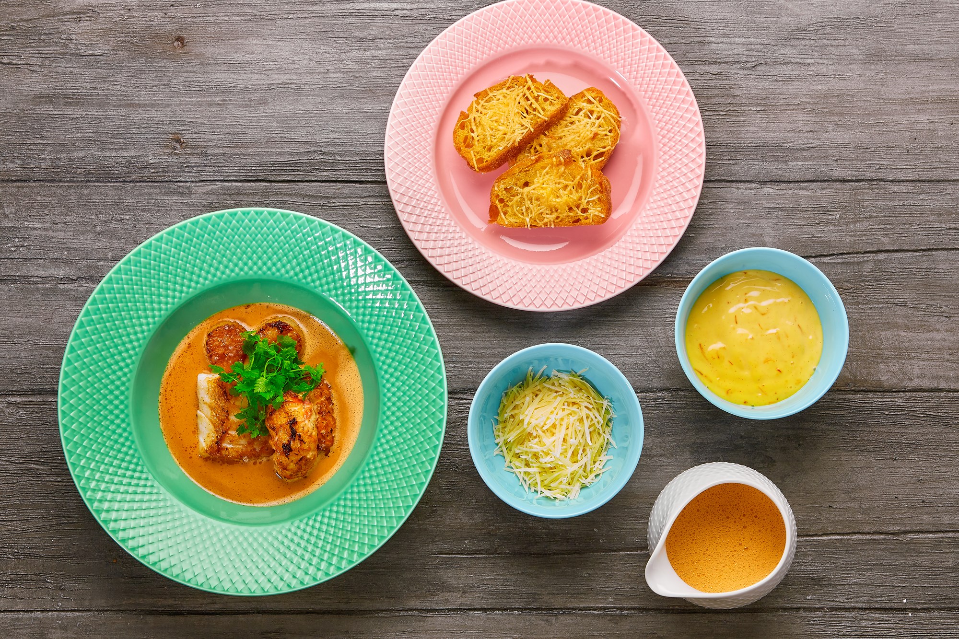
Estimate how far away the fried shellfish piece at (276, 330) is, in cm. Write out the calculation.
Edges: (258, 328), (303, 349)
Actual span ≈ 3.2 cm
Span in the image = √((303 - 258)² + (349 - 328)²) = 50 px
Focal length ≈ 1460 px
Distance from the camera = focal length · actual span / span in the image = 1460 · 3.2 / 50 = 93.4 cm
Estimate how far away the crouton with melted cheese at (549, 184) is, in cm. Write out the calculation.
Edges: (491, 191), (610, 186)
Actual span ≈ 7.9 cm
Span in the image = √((610 - 491)² + (191 - 186)²) = 119 px
Distance from the camera = focal length · actual span / span in the image = 1460 · 7.9 / 119 = 96.9 cm
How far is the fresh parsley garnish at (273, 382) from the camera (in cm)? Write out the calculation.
Edges: (238, 434), (309, 365)
Actual span ≈ 6.3 cm
Span in the image = √((309 - 238)² + (434 - 365)²) = 99 px
Distance from the camera = focal length · actual span / span in the image = 1460 · 6.3 / 99 = 92.9 cm
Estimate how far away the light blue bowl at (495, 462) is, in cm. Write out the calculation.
Edges: (468, 431), (643, 431)
Actual span ≈ 11.3 cm
Span in the image = 643 - 468 = 175 px
Distance from the camera = focal length · actual span / span in the image = 1460 · 11.3 / 175 = 94.3 cm
